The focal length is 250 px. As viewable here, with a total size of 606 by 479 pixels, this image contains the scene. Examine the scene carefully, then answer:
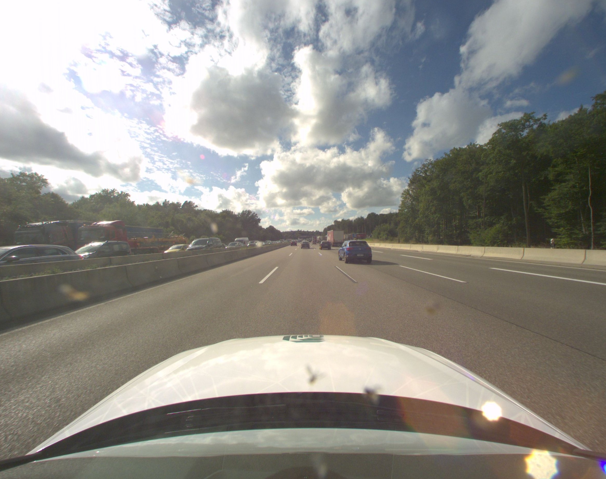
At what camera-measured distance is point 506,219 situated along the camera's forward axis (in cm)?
5560

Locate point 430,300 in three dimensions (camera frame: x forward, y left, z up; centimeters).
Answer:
(621, -313, -149)

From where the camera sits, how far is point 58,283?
6153 millimetres

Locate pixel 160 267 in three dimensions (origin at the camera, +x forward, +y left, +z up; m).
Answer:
(10.57, 6.08, -1.17)

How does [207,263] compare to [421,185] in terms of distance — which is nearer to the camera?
[207,263]

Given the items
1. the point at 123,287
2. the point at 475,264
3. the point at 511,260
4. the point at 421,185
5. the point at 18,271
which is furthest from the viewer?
the point at 421,185

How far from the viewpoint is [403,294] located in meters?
6.98

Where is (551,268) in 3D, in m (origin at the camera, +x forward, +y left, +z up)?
(12.13, -11.83, -1.37)

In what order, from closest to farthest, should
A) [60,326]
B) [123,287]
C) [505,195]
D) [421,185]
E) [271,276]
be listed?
[60,326] → [123,287] → [271,276] → [505,195] → [421,185]

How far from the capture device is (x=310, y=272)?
1202cm

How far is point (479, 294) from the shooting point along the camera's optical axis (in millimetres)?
6847

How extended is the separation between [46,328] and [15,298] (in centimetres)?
154

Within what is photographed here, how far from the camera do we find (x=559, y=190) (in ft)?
144

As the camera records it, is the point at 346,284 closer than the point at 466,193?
Yes

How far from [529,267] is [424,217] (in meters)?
69.0

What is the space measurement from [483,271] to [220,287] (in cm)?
1135

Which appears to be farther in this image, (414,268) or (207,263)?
(207,263)

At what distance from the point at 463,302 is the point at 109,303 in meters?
8.73

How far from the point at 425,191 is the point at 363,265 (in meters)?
67.4

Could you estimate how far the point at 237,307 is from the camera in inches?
228

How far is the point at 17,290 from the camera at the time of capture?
525cm

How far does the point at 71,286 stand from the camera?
6.46 m

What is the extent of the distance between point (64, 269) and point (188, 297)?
4229mm
